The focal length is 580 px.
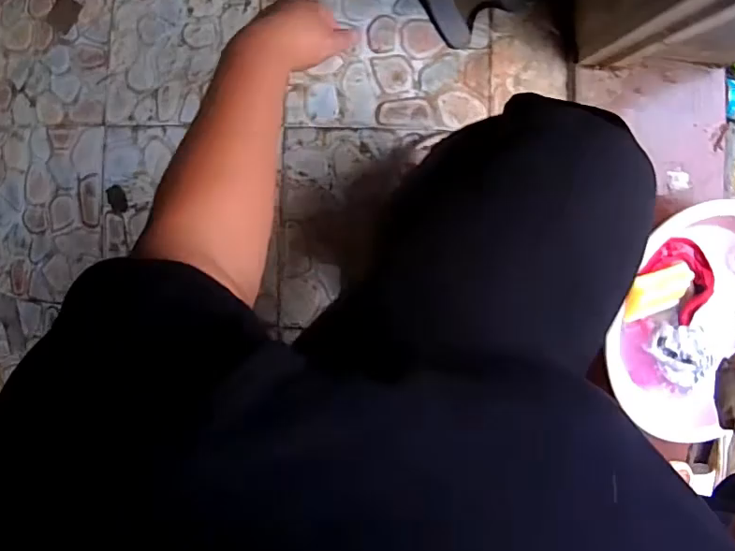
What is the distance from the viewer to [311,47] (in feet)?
1.381

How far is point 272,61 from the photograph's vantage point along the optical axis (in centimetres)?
39.1

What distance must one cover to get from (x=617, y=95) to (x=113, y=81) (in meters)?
0.768

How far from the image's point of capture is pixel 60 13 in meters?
0.776

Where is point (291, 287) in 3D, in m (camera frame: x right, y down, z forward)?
(-0.111, 0.018, 0.839)

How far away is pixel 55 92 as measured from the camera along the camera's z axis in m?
0.808

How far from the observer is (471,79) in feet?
2.559

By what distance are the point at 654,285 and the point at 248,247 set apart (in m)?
0.584

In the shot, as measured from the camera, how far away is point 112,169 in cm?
82.4

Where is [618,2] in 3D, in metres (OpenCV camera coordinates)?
(0.301, -0.318, 0.585)

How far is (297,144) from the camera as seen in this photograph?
80.8 cm

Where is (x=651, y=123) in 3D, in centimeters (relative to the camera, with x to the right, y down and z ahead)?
(42.6, -21.7, 76.6)

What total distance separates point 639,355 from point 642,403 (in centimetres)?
7.3

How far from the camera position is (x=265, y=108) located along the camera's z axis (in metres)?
0.381

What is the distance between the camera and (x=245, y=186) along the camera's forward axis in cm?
35.6
